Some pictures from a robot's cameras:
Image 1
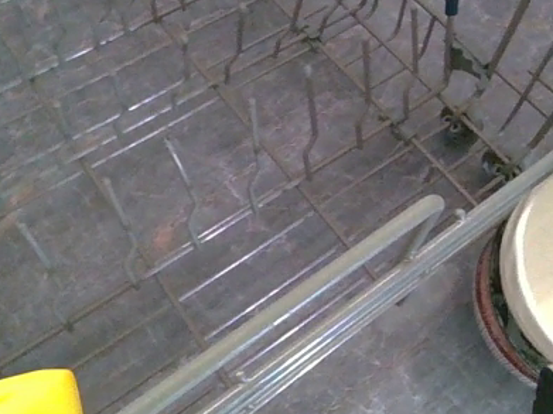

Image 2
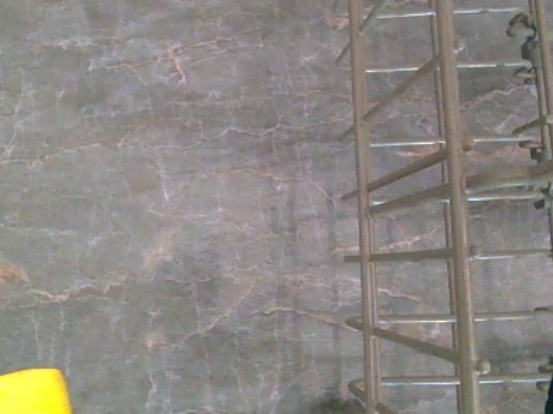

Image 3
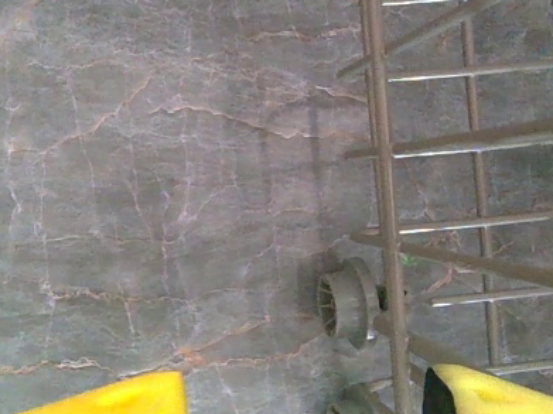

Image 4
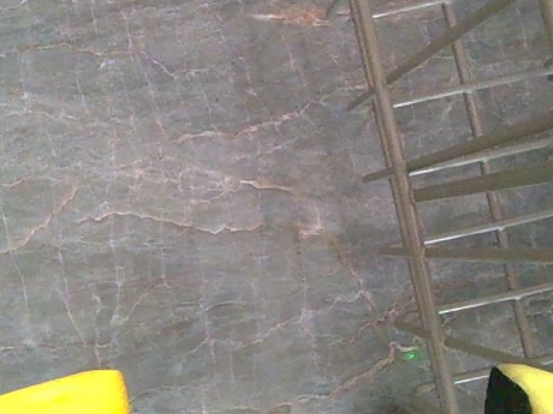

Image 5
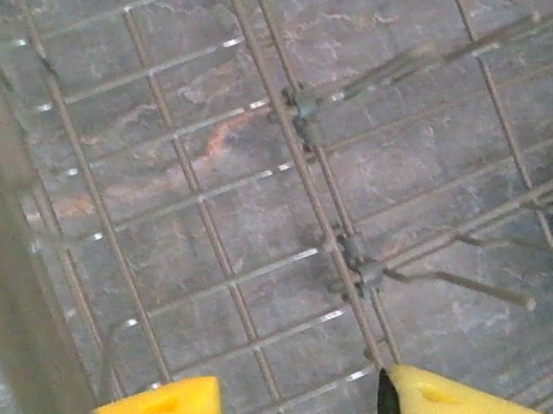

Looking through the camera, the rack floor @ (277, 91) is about 11.9 in away.
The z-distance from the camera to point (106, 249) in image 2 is 11.4 in.
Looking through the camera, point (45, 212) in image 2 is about 11.3 in away.
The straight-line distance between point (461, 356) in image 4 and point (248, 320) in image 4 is 4.1 in.
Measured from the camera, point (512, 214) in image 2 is 12.8 in away.
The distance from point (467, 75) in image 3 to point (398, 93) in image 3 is 1.4 in.
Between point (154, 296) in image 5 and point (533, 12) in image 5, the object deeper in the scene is point (533, 12) in image 5.
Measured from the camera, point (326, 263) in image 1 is 15.2 in away.
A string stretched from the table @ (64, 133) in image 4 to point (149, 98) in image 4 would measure 1.5 in.
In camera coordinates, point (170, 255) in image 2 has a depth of 11.5 in.
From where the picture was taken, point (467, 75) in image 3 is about 9.9 in away.
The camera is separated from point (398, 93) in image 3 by 9.8 in.
